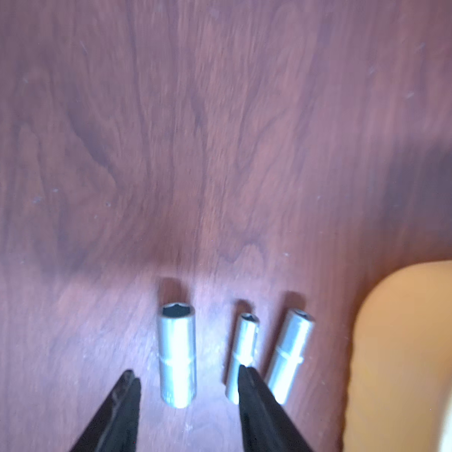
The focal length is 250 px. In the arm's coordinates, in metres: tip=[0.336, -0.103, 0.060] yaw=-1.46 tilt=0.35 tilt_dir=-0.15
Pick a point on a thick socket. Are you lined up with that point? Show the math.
Thick socket: pixel (175, 352)
Where the gripper would land: (187, 329)
Error right in the image ≈ -0.005 m
Error up in the image ≈ -0.011 m
Image right, in the arm's axes = (cos(yaw), sin(yaw)) = (cos(-1.46), sin(-1.46)) = (0.111, -0.994)
Image up, in the arm's axes = (-sin(yaw), cos(yaw)) = (0.994, 0.111)
Move = error right × image right + error up × image up = -0.005 × (0.111, -0.994) + (-0.011) × (0.994, 0.111) = (-0.011, 0.004) m
Goal = tip + move = (0.336, -0.103) + (-0.011, 0.004) = (0.325, -0.099) m
Length of the move = √((-0.011)² + 0.004²) = 0.012 m
Lined up (within 0.02 m)? 0.012 < 0.02, so yes
